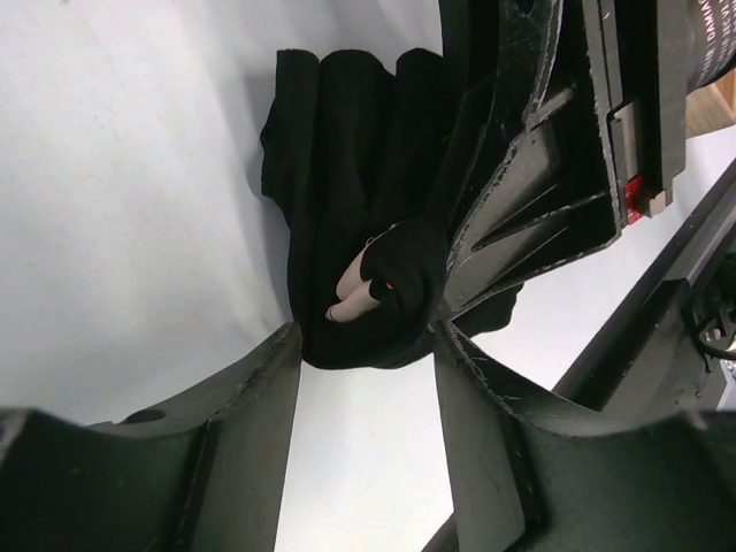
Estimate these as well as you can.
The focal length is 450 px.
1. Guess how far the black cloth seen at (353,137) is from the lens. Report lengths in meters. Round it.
Roughly 0.18 meters.
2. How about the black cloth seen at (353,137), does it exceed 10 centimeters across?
No.
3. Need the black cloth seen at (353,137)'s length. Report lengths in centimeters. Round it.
Roughly 12 centimeters.
